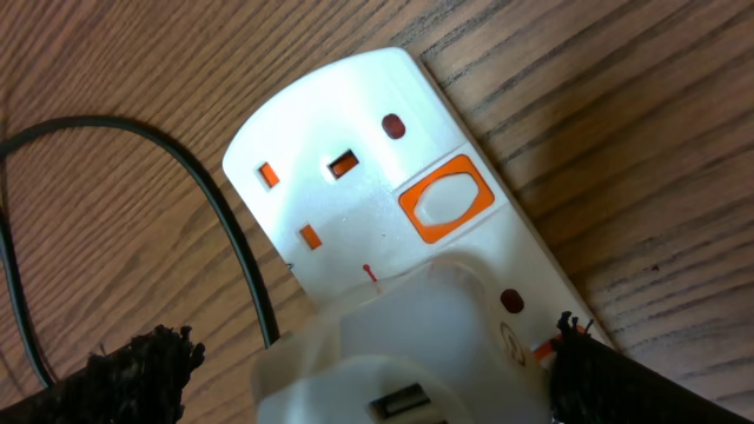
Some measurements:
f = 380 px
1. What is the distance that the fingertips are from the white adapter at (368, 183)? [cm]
4.3 cm
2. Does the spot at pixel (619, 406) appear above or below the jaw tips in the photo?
below
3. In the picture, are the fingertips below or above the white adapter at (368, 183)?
below
